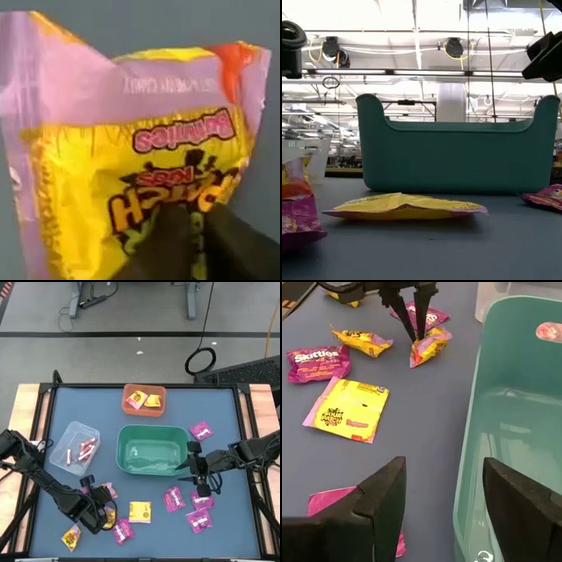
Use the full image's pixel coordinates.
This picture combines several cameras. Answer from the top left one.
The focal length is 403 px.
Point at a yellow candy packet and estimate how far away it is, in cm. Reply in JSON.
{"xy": [133, 171], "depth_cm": 9.1}
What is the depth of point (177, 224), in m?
0.089
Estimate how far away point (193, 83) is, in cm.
9.2
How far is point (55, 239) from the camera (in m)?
0.095
